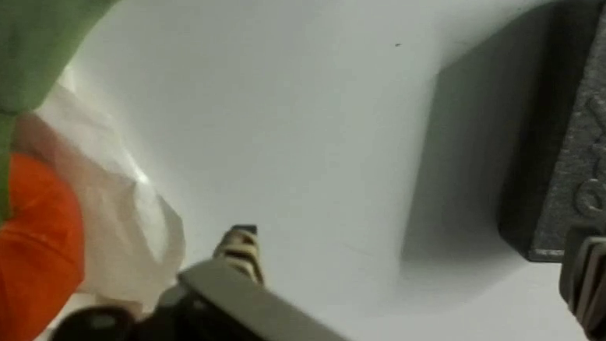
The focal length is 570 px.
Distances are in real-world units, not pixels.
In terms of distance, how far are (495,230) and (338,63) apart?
0.416 feet

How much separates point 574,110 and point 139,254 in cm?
19.8

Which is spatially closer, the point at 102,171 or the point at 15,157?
the point at 15,157

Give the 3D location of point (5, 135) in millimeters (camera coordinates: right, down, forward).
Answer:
(-93, -11, 179)

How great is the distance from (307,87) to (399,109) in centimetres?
4.5

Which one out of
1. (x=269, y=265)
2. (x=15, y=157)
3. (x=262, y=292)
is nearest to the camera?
(x=262, y=292)

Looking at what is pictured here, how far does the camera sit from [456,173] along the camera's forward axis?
0.283 metres

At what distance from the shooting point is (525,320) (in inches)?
13.04

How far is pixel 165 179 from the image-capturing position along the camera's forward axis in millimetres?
261

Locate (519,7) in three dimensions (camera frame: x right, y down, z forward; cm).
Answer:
(9.6, -7.3, 25.3)

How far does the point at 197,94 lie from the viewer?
24.7 centimetres

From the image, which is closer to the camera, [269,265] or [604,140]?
[604,140]

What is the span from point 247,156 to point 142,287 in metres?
0.075

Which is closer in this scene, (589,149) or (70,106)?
(70,106)

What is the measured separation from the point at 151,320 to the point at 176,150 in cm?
15.1

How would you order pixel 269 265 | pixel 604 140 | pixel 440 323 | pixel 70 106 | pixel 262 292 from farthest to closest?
pixel 440 323 > pixel 269 265 > pixel 604 140 > pixel 70 106 > pixel 262 292

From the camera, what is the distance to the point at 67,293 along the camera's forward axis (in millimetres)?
214

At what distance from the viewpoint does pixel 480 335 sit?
33.0 cm

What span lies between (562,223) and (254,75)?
0.523 feet

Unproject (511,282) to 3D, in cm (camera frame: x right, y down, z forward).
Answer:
(11.6, 6.3, 31.8)

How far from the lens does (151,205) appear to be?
0.807 ft

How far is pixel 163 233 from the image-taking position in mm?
250

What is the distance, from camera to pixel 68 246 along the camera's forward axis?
208mm
